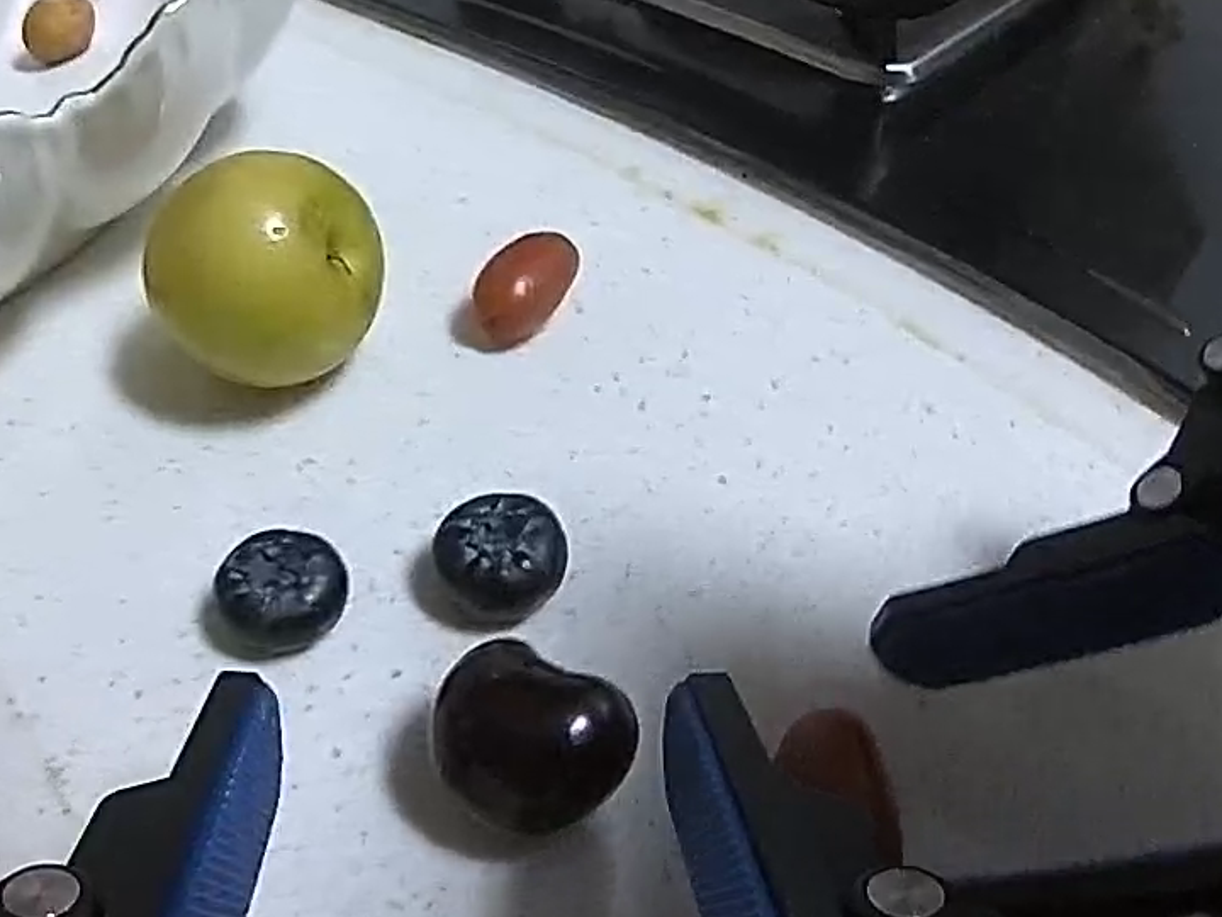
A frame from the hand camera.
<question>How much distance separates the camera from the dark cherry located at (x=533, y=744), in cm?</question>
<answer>Roughly 13.5 centimetres.</answer>
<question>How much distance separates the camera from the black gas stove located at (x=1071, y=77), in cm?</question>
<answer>Roughly 28.2 centimetres.</answer>
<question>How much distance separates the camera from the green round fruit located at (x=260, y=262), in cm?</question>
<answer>Roughly 18.8 centimetres.</answer>
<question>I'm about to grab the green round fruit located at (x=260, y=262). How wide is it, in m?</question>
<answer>About 0.047 metres.</answer>
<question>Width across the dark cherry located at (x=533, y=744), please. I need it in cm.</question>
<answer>Close to 2.8 centimetres.</answer>
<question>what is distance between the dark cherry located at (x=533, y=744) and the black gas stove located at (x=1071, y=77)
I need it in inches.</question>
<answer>Somewhere around 11.1 inches.</answer>
